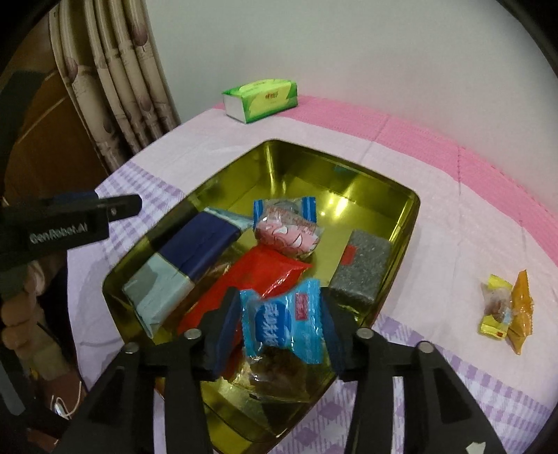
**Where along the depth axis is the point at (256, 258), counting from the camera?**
15.7cm

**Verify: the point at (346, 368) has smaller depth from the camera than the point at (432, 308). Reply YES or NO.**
YES

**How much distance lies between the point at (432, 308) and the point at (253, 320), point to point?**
14.6cm

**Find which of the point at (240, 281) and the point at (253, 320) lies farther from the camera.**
The point at (240, 281)

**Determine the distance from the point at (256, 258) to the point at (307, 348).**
8.2cm

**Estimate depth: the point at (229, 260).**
17.2cm

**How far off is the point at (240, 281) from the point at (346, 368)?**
10.1cm

